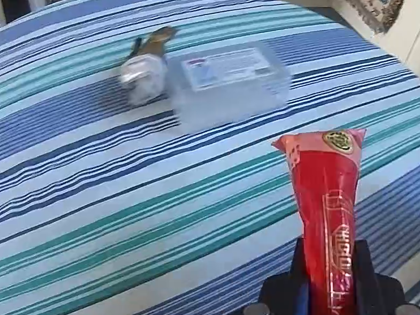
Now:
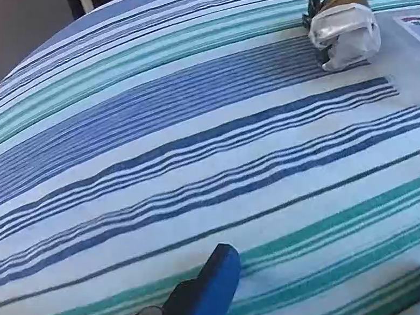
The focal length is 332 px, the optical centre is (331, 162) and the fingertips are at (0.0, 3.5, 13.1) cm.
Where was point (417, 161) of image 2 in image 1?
[173, 179]
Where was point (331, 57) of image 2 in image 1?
[134, 96]
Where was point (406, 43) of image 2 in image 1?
[180, 86]
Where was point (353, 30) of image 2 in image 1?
[143, 77]
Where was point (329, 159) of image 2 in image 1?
[113, 177]
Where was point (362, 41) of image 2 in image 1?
[149, 85]
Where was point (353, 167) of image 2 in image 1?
[127, 183]
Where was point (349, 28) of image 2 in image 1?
[140, 75]
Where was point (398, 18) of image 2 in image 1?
[186, 61]
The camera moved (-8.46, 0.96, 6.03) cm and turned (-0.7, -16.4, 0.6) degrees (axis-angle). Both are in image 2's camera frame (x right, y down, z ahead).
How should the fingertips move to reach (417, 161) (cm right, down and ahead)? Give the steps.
Same point in image 1: (173, 179)
Lens distortion: too large to triangulate
Depth: about 16.2 cm
Right of the camera = (x - centre x) * depth / focal length = (417 - 331) * 16.2 / 332 = 4.2 cm
Down from the camera = (y - centre y) * depth / focal length = (161 - 162) * 16.2 / 332 = 0.0 cm
From the fingertips = (right, down, depth) - fingertips = (4.2, 0.0, 16.2) - (0.0, 3.5, 13.1) = (4.2, -3.5, 3.1) cm
Between the fingers? no
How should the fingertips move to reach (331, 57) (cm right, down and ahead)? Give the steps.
Same point in image 1: (134, 96)
Lens distortion: too large to triangulate
Depth: about 19.3 cm
Right of the camera: about 0.0 cm
Down from the camera: about -6.3 cm
From the fingertips = (right, down, depth) - fingertips = (0.0, -6.3, 19.3) - (0.0, 3.5, 13.1) = (0.0, -9.8, 6.2) cm
Between the fingers? no
